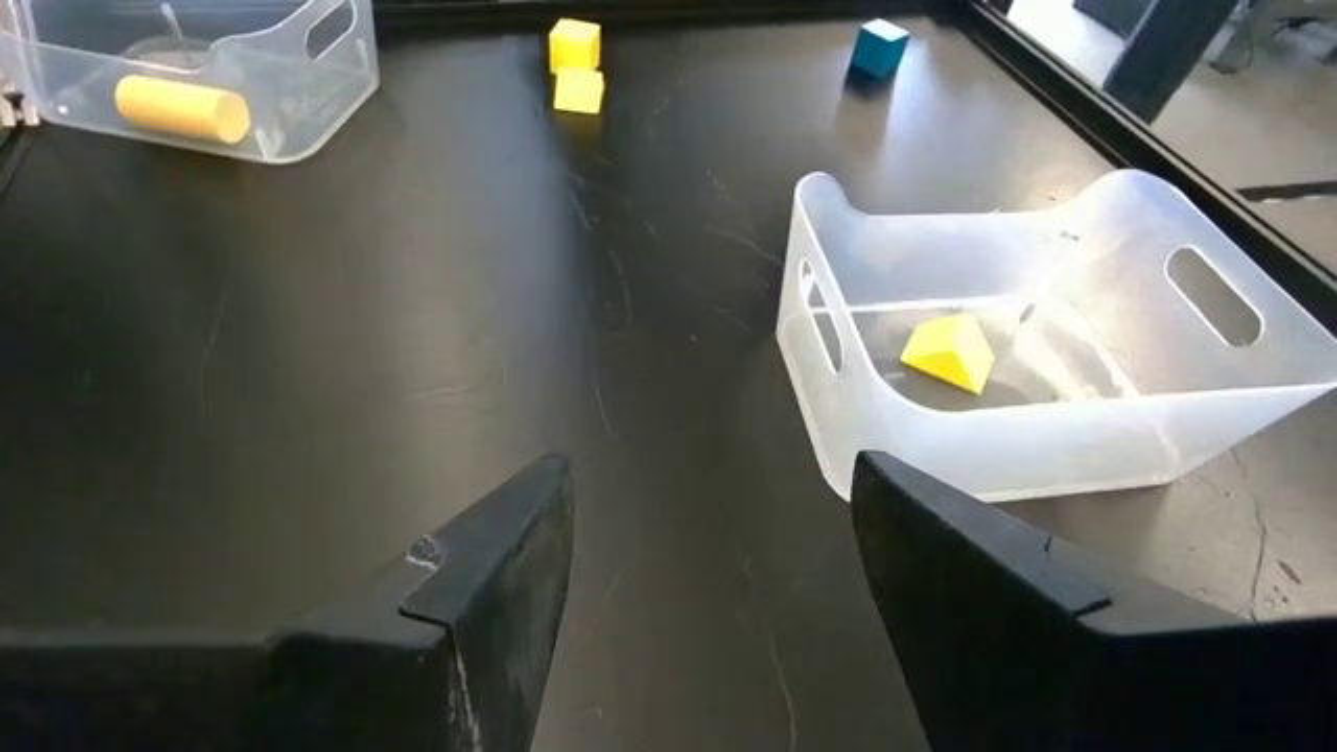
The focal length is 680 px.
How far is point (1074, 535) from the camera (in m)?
0.302
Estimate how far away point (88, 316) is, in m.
0.337
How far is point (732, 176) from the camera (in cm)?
45.7
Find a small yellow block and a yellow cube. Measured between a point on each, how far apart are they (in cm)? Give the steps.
Small yellow block: pixel (949, 354), depth ≈ 33.8 cm
Yellow cube: pixel (573, 38), depth ≈ 49.1 cm
Gap across the image ≈ 31.4 cm
Depth gap = 49.1 - 33.8 = 15.3 cm
Distance = √(gap across the image² + depth gap²) = √(31.4² + 15.3²) = 34.9 cm
